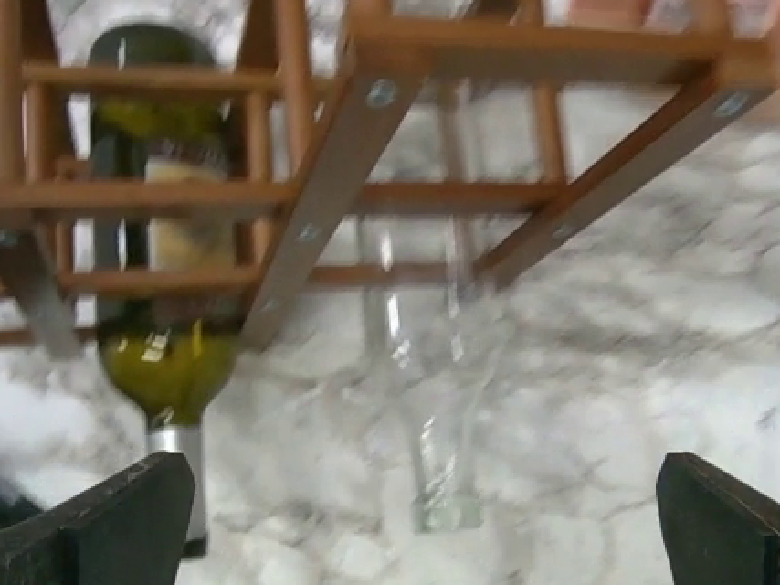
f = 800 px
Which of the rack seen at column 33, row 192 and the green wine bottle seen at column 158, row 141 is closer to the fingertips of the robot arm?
The rack.
